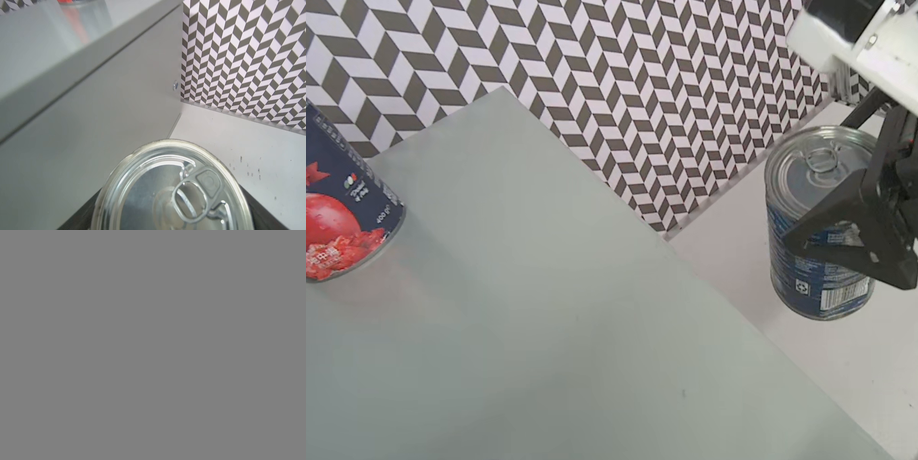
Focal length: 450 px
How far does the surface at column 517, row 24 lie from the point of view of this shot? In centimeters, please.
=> It's roughly 57.0 centimeters from the lens.
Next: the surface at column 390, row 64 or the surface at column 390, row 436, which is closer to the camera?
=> I'd say the surface at column 390, row 436.
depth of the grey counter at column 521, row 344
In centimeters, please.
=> It's 23.2 centimeters away.
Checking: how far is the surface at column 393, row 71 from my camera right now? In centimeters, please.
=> The depth is 53.8 centimeters.
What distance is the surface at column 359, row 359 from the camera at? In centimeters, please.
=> 27.5 centimeters from the camera.
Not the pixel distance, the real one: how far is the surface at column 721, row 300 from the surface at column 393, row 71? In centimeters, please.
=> The distance is about 46.8 centimeters.
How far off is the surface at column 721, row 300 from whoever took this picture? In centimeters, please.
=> Depth: 19.7 centimeters.
